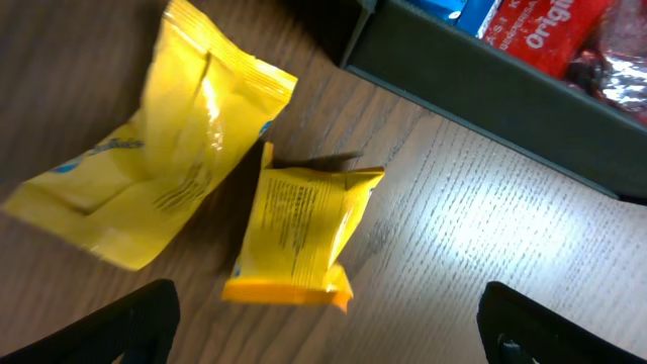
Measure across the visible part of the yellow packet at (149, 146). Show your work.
Actual size ≈ 10.8 cm
Endpoints: (71, 242), (234, 45)
Size in the image = √((234 − 71)² + (242 − 45)²) = 256 px
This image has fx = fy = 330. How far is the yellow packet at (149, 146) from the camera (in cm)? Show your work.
Depth = focal length × actual size / size in the image = 330 × 10.8 / 256 = 13.9 cm
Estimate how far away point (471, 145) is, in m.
0.18
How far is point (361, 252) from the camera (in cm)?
18.3
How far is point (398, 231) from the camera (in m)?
0.18
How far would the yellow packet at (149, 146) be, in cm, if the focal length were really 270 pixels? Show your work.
Depth = focal length × actual size / size in the image = 270 × 10.8 / 256 = 11.4 cm
